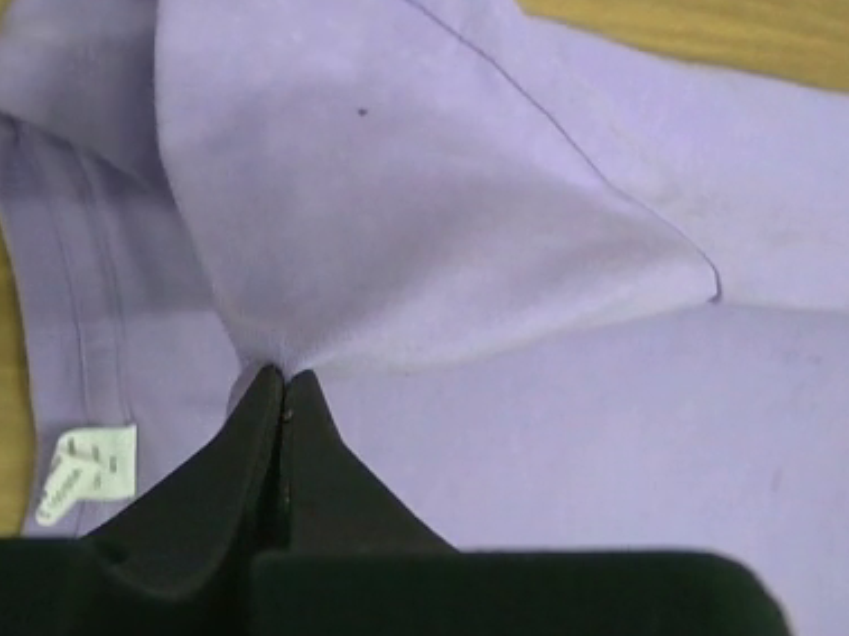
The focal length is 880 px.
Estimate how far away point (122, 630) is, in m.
0.044
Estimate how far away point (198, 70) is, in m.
0.241
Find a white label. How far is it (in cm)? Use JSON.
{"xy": [95, 457], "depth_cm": 25.1}
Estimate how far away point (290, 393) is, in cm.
13.0
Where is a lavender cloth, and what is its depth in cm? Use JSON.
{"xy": [596, 366], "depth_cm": 34.0}
